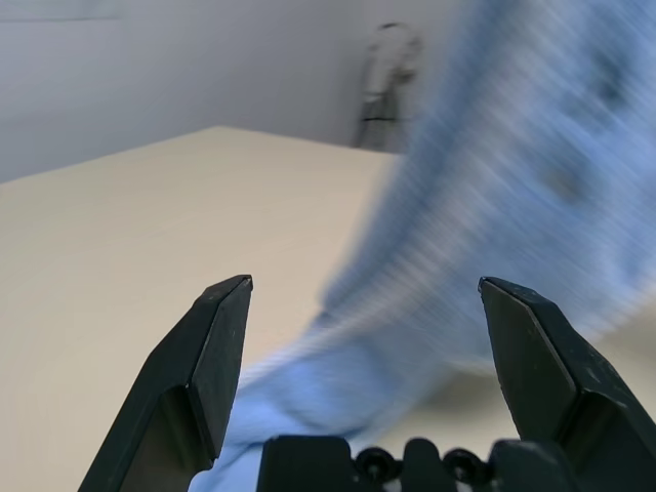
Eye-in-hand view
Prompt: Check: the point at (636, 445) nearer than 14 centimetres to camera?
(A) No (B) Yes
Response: B

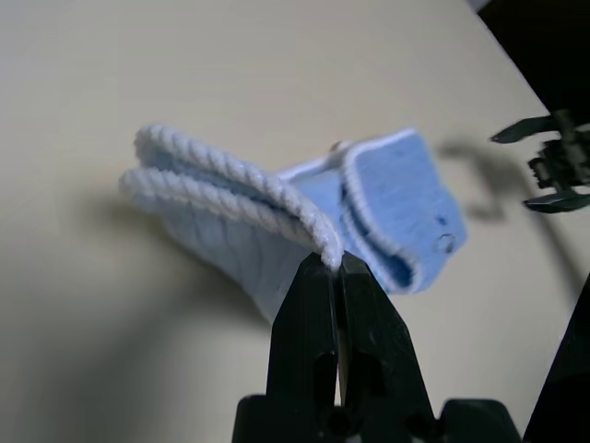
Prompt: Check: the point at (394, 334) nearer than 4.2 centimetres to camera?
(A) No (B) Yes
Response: A

